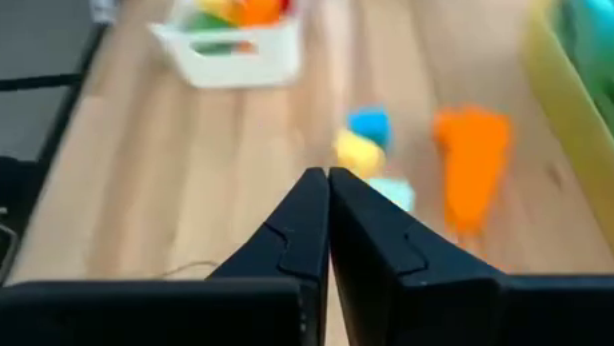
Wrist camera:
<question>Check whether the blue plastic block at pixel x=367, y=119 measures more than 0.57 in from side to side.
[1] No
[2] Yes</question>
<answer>2</answer>
